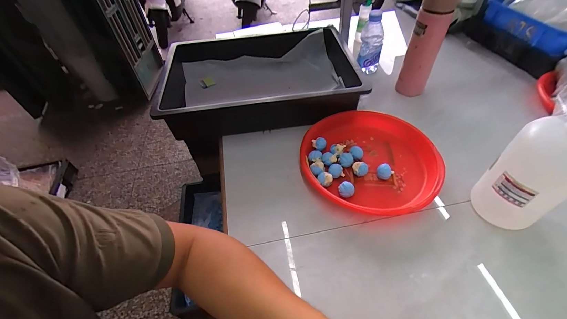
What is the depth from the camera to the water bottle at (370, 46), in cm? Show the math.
Edges: (376, 9), (366, 74)
Real span across the view ~ 17.1 cm
Span in the image = sqrt((376 - 366)**2 + (74 - 9)**2) = 66 px
Focal length ~ 260 px
Depth = focal length * real span / span in the image = 260 * 17.1 / 66 = 67.4 cm
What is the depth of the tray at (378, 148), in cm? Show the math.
Edges: (299, 162), (444, 163)
Real span across the view ~ 28.4 cm
Span in the image = sqrt((444 - 299)**2 + (163 - 162)**2) = 145 px
Depth = focal length * real span / span in the image = 260 * 28.4 / 145 = 50.9 cm
